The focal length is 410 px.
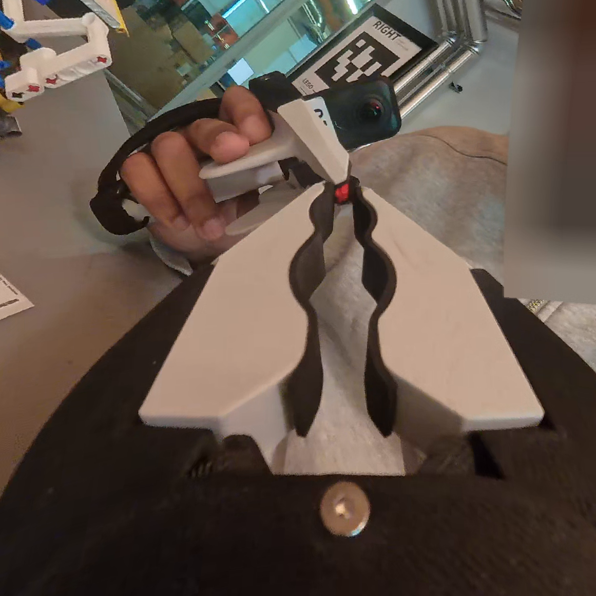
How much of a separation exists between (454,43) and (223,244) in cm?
350.9

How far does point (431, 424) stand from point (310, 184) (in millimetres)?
157

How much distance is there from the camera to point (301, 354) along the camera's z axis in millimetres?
77

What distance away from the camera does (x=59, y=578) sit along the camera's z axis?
5.4 centimetres

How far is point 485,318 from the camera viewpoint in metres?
0.080

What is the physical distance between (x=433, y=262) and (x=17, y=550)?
0.082 metres

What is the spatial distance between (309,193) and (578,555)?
98 mm

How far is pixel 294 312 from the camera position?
8.5 centimetres

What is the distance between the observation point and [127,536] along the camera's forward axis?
0.056 m

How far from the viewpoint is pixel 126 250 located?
27.7 cm

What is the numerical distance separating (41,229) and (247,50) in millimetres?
4301

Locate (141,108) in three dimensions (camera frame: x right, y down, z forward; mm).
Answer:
(-1586, -1968, 4204)

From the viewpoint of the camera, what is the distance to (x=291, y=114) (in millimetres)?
175

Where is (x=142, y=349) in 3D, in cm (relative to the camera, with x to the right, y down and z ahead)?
(-2.7, 0.8, 8.2)

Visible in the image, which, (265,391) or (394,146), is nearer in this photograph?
(265,391)

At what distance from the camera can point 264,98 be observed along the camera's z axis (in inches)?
8.07

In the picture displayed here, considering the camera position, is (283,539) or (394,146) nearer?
(283,539)

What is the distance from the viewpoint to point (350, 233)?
1.180ft

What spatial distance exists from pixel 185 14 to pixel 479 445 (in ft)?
18.449

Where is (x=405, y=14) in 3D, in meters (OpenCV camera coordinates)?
(0.851, -2.278, 2.900)
